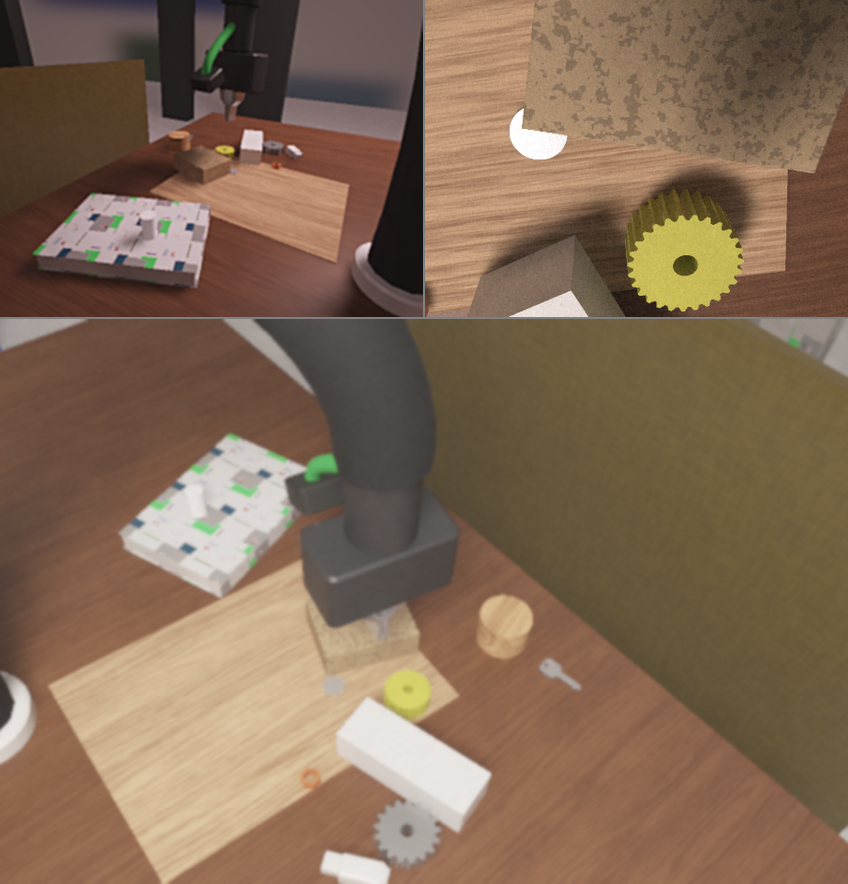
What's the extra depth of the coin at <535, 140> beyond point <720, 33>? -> 4.1 centimeters
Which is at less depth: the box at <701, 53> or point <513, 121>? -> the box at <701, 53>
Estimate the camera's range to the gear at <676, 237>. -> 18.0 centimeters
